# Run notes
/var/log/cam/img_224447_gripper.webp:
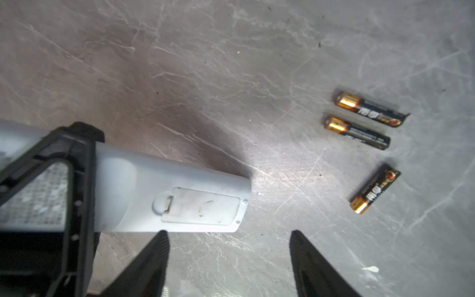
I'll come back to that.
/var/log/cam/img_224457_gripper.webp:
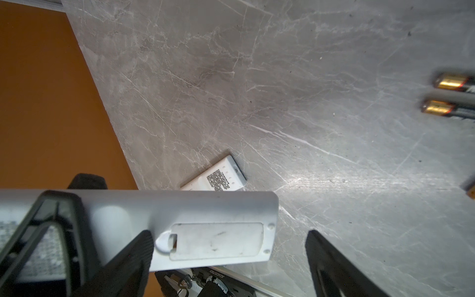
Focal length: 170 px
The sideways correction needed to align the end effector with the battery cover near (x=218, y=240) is 8 mm to the left.
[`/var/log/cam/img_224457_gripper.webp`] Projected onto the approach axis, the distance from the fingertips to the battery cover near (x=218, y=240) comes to 8 mm.
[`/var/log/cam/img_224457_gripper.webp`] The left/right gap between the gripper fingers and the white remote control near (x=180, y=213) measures 30 mm to the left.
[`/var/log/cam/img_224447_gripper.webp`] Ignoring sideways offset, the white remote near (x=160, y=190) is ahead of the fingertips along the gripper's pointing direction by 24 mm.
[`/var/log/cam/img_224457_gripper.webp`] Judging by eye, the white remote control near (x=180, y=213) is 100 mm from the camera.
